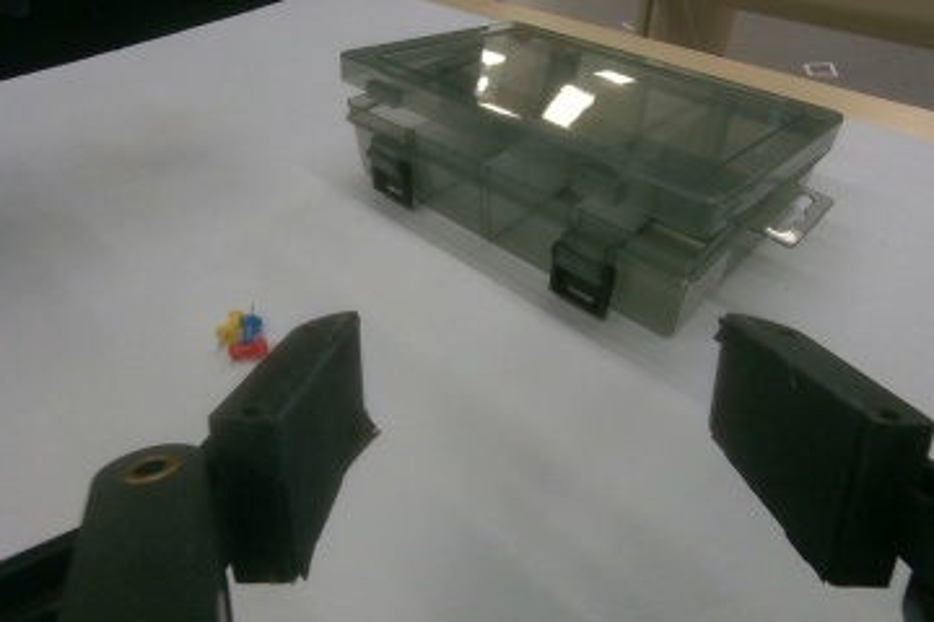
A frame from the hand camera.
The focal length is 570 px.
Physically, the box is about 0.22 m in length.
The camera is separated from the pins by 0.22 m.
